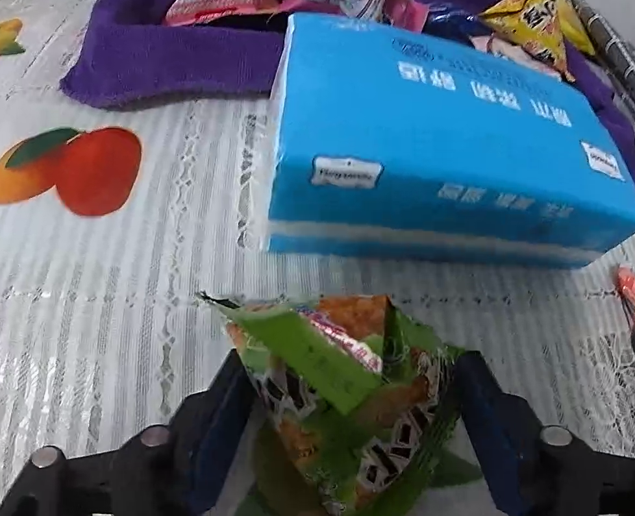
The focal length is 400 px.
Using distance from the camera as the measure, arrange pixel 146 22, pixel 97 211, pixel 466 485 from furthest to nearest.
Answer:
1. pixel 146 22
2. pixel 97 211
3. pixel 466 485

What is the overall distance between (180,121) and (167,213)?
0.05m

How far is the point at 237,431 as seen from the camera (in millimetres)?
97

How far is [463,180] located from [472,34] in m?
0.22

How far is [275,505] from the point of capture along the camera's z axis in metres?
0.10

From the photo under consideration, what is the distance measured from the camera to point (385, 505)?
0.10m

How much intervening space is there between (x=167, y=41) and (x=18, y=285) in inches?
4.80

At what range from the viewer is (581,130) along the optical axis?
135 millimetres

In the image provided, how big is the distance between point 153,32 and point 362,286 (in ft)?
0.48

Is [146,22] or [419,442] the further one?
[146,22]

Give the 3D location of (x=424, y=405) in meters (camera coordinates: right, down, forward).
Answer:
(0.027, 0.038, 0.094)

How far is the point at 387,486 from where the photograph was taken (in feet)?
0.30

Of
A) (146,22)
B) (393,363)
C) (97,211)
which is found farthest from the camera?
(146,22)

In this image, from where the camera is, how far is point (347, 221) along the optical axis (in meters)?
0.13

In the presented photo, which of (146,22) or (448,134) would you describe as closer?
(448,134)

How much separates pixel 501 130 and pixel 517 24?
18.1cm

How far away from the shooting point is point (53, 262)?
0.425 feet

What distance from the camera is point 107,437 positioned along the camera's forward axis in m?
0.10

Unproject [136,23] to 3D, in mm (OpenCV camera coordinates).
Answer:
(-100, -124, 171)

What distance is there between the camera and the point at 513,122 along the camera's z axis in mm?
124

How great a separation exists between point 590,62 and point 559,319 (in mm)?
379

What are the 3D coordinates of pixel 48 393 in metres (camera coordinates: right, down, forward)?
(-0.091, 0.044, 0.105)
